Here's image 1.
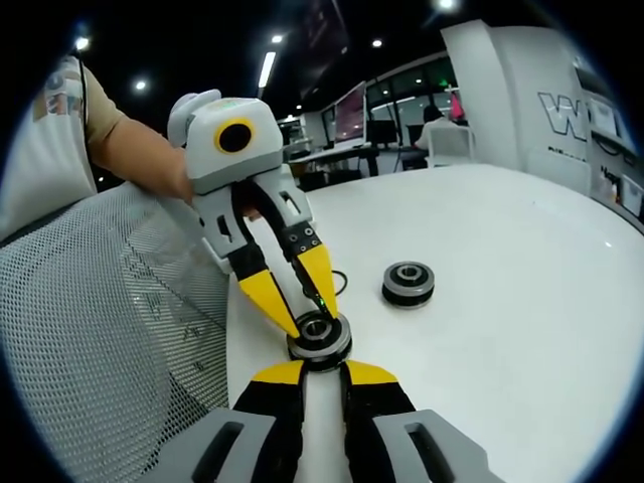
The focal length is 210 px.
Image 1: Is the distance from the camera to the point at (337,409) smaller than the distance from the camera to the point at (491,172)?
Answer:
yes
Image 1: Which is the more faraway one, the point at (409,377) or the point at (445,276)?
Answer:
point at (445,276)
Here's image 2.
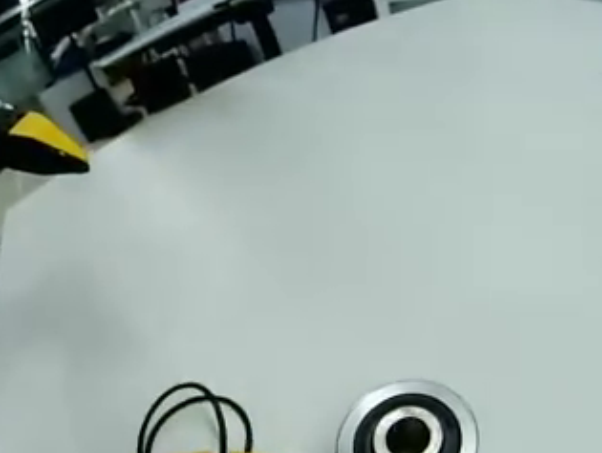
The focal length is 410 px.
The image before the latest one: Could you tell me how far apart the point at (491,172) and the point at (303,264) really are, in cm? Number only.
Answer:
88.7
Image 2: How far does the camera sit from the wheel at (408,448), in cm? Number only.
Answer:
9.7
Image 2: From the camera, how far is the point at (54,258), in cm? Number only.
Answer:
27.5
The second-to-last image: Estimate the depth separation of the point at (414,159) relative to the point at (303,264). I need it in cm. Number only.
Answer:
162.5
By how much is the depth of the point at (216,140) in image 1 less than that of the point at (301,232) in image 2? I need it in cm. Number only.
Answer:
10.7
